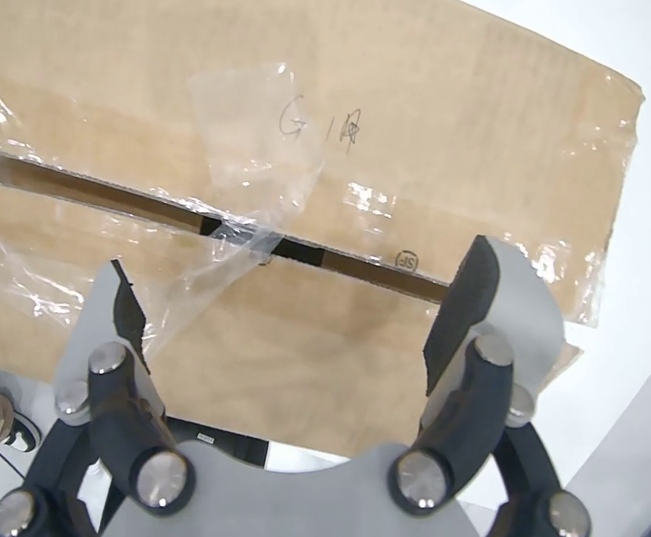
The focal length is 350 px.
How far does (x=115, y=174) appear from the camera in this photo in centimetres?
14.2

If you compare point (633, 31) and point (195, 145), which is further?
point (633, 31)

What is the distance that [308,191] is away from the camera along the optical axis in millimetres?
153

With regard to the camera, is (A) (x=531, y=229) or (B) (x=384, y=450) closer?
(B) (x=384, y=450)

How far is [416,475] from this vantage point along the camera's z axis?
0.06m

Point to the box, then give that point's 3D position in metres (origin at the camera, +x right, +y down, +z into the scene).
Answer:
(291, 84), at (-0.016, -0.078, 0.143)

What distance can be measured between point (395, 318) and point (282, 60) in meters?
0.13

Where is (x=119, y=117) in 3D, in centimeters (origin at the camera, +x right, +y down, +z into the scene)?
(-8.9, -6.3, 13.8)

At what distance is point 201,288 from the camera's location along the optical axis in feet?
0.53

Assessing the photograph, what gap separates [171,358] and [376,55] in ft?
0.58

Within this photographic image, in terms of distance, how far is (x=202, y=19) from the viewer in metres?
0.13

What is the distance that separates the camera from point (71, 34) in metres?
0.13

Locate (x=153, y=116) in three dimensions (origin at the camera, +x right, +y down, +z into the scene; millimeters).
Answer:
(-75, -63, 139)

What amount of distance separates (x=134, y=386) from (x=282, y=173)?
4.05 inches

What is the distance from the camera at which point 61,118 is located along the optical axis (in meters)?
0.13

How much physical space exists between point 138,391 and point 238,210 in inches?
3.66

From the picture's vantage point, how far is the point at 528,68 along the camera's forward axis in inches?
5.97
